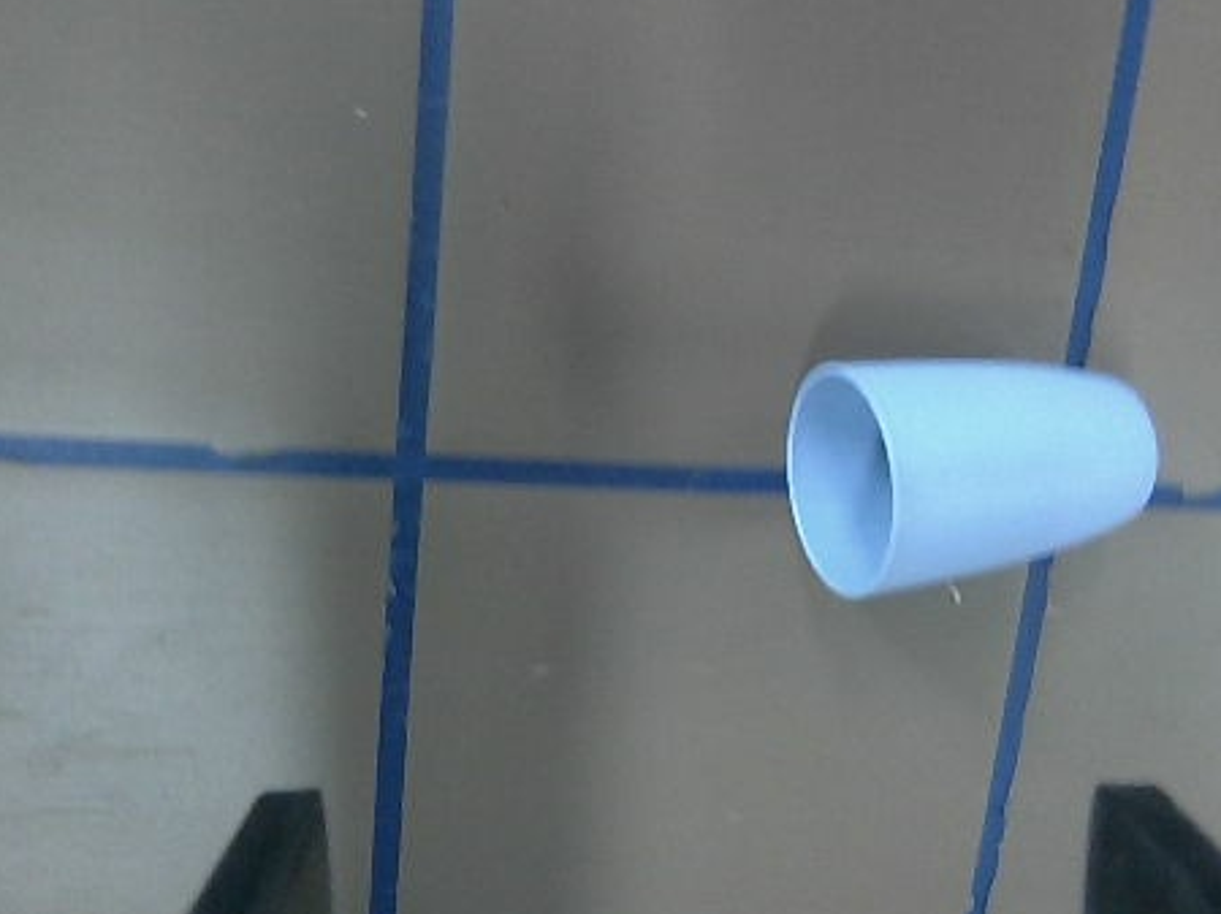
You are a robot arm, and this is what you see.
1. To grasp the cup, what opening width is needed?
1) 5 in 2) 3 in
2
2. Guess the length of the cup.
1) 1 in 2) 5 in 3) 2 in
2
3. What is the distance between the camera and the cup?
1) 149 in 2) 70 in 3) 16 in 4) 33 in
3
